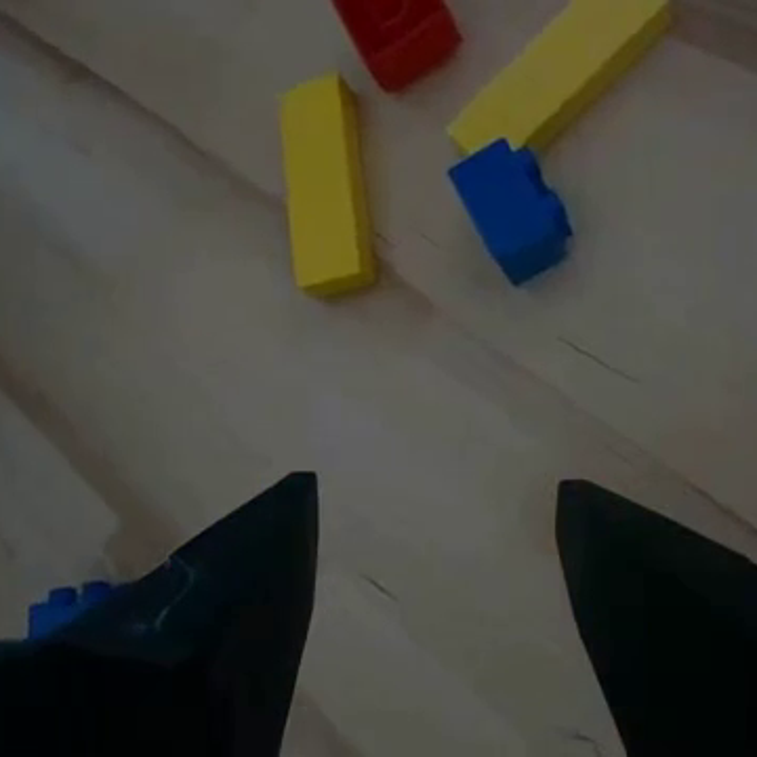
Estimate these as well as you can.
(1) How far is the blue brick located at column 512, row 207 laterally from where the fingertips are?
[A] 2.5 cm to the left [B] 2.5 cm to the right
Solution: B
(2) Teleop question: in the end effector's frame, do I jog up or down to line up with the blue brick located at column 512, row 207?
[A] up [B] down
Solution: A
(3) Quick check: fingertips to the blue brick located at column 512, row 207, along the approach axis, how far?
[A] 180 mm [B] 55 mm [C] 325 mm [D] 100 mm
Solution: D
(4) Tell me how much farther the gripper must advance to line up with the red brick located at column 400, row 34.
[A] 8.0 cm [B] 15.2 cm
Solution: B
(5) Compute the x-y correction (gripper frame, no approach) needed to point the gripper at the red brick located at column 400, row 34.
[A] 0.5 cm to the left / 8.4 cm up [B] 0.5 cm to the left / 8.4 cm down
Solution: A
